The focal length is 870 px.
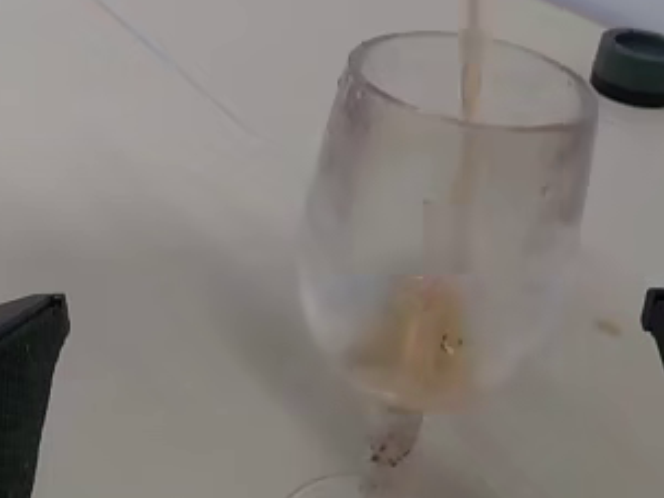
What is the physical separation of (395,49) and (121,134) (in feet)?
1.168

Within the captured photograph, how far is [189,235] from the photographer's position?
0.447 metres

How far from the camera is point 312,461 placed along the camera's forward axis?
0.330m

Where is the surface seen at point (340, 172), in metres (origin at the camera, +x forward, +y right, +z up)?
(0.208, 0.002, 0.018)

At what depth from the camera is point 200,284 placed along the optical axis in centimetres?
41.5

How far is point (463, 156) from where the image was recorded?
192mm

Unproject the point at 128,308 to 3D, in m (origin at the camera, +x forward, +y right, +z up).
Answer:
(0.393, -0.094, -0.027)

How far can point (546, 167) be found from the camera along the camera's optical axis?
19.8cm

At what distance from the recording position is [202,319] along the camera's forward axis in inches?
15.46

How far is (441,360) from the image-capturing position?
217 millimetres

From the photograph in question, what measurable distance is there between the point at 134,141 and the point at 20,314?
1.499 feet

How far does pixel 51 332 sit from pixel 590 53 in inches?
27.03

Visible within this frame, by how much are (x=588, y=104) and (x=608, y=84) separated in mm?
449

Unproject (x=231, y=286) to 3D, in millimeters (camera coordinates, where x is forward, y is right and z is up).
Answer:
(415, -49, -18)

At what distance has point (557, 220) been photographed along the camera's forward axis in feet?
0.691

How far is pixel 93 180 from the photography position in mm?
486
